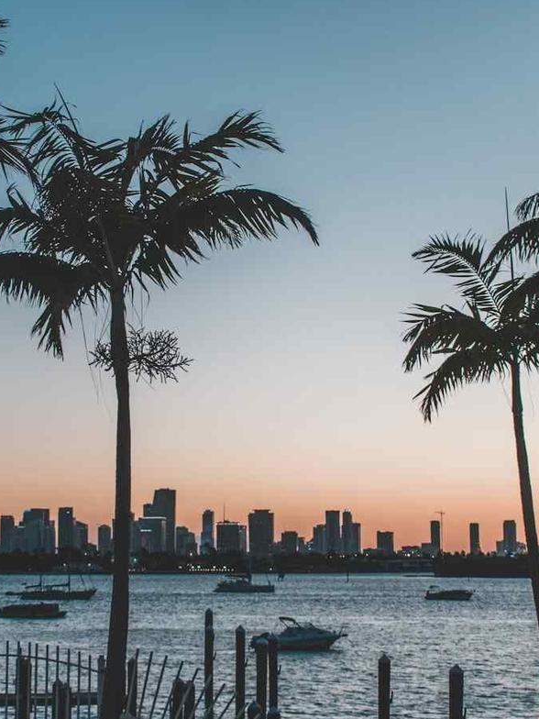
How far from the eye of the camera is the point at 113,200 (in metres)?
13.5

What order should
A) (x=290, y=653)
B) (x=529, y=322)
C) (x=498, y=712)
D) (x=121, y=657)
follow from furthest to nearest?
1. (x=290, y=653)
2. (x=498, y=712)
3. (x=529, y=322)
4. (x=121, y=657)

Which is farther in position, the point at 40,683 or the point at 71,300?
the point at 40,683

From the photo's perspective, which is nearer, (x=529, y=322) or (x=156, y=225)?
(x=156, y=225)

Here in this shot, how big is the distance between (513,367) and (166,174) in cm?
786

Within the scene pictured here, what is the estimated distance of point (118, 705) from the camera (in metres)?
12.6

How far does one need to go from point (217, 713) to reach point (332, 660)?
29.8 metres

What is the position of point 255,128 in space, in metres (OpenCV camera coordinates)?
(-0.17, -2.68, 13.58)

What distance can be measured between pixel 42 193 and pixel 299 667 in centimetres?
6003

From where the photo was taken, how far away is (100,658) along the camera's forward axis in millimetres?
22629

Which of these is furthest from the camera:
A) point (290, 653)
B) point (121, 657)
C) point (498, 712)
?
point (290, 653)

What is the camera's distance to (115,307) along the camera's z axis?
1366cm

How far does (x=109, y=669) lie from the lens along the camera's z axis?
492 inches

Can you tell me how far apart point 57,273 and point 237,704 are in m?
29.5

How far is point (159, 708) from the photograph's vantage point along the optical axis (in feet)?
158

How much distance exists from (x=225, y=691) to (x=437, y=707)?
11.1 metres

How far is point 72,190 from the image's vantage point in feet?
44.3

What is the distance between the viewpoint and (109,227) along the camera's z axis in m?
13.7

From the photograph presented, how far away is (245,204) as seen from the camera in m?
13.6

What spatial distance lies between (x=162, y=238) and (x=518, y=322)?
7014 millimetres

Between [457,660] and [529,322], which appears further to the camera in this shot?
[457,660]

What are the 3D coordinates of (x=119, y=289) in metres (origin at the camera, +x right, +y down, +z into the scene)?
(-1.76, -0.82, 13.69)

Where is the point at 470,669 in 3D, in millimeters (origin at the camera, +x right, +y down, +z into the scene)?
(12619, 19460, 73248)
